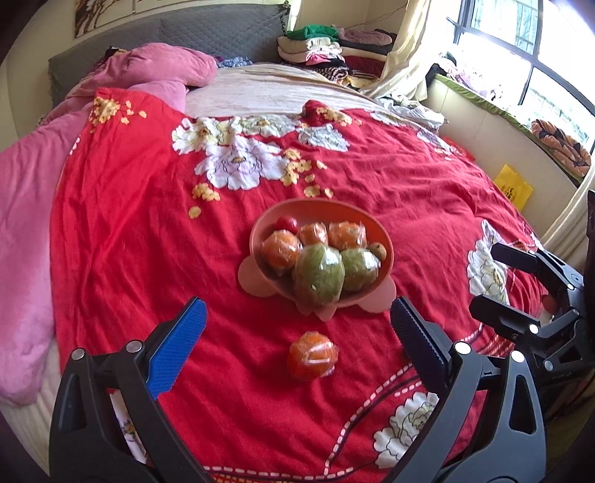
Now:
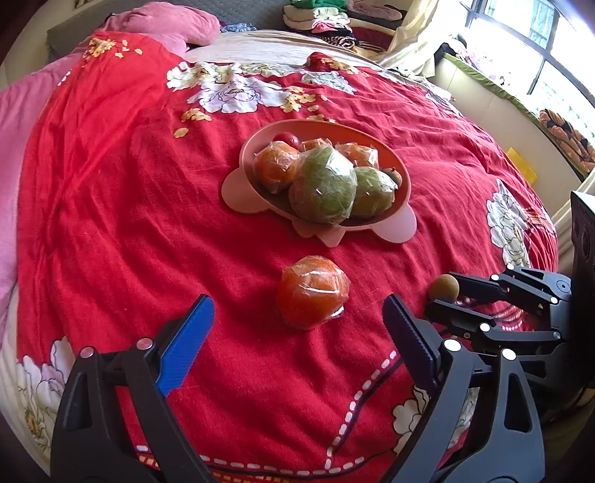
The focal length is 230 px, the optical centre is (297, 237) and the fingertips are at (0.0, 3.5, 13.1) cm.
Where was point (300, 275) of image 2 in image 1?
[302, 353]
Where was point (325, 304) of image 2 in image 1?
[320, 367]
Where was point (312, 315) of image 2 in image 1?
[312, 374]
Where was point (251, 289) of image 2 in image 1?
[268, 355]
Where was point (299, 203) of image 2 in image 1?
[300, 293]
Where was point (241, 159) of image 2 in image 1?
[250, 246]
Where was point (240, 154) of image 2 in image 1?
[249, 241]
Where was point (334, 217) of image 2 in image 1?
[327, 302]
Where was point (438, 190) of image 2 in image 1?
[420, 254]
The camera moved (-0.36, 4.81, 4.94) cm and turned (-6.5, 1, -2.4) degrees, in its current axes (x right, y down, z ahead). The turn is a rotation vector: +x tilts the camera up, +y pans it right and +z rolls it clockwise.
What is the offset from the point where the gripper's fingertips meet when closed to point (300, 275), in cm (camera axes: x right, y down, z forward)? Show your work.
In image 1: (302, 353)
Lens distortion: too large to triangulate
Depth by eye ~ 11.5 cm
Right of the camera = (x - centre x) * depth / focal length = (300 - 297) * 11.5 / 230 = 0.1 cm
Down from the camera = (y - centre y) * depth / focal length = (275 - 237) * 11.5 / 230 = 1.9 cm
From the fingertips = (right, down, depth) - fingertips = (0.1, 1.9, 11.5) - (0.0, 3.5, 13.1) = (0.1, -1.6, -1.6) cm
If I closed now, would that point be between the fingertips? no
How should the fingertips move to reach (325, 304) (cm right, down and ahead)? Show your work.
In image 1: (320, 367)
Lens distortion: too large to triangulate
Depth by eye ~ 11.5 cm
Right of the camera ~ 1.5 cm
Down from the camera ~ 3.5 cm
From the fingertips = (right, down, depth) - fingertips = (1.5, 3.5, 11.5) - (0.0, 3.5, 13.1) = (1.5, 0.0, -1.6) cm
If I closed now, would that point be between the fingertips? yes
